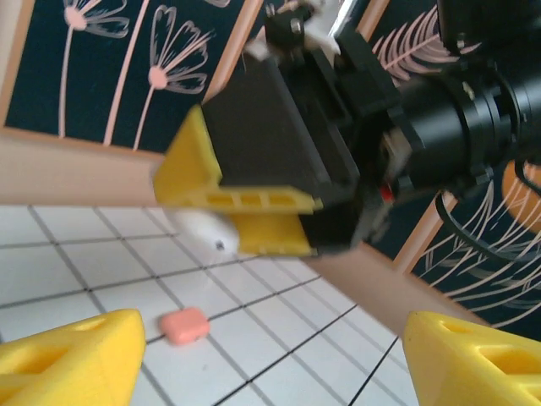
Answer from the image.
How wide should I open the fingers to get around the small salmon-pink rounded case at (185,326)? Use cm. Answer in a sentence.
The width of the small salmon-pink rounded case at (185,326) is 5.6 cm.
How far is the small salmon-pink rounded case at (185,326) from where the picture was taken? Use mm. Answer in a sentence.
Relative to the camera, the small salmon-pink rounded case at (185,326) sits at a depth of 401 mm.
